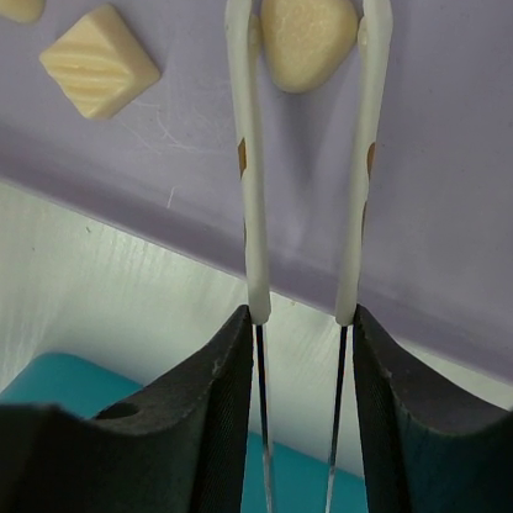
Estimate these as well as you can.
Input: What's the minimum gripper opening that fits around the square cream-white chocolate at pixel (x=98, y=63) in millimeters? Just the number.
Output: 28
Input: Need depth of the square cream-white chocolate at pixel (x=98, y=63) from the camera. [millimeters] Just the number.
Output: 145
